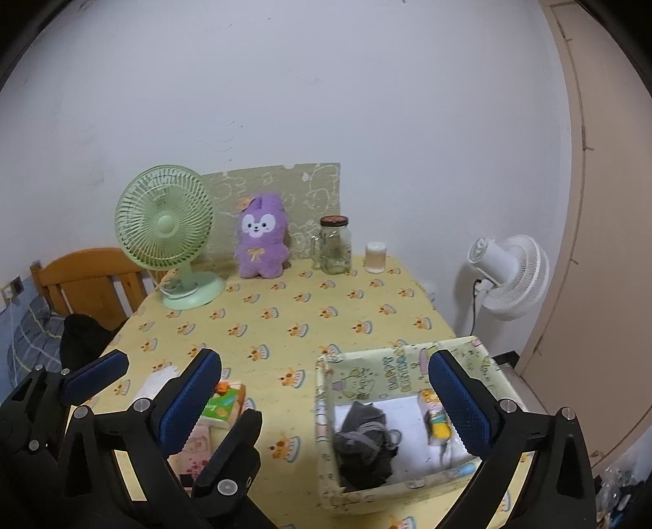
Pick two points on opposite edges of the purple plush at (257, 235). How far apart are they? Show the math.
Physical span ≈ 11.8 cm
Edges: (238, 235), (284, 235)
Span in the image = 284 − 238 = 46 px
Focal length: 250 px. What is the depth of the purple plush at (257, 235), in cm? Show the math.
Depth = focal length × physical span / span in the image = 250 × 11.8 / 46 = 64.1 cm
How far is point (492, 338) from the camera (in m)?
0.999
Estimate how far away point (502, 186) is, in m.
0.674
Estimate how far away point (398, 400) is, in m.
0.280
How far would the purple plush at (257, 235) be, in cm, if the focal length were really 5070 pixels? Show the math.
Depth = focal length × physical span / span in the image = 5070 × 11.8 / 46 = 1300.6 cm
